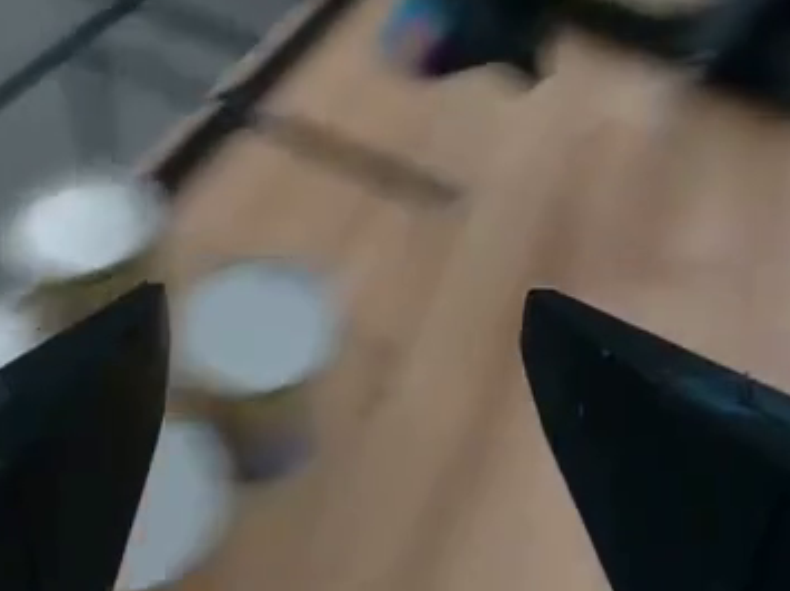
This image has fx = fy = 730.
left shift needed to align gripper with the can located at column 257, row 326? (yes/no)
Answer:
Yes.
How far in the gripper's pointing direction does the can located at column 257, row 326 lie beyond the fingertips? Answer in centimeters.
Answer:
17.5 cm.
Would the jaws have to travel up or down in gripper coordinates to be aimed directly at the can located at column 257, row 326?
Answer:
Down.
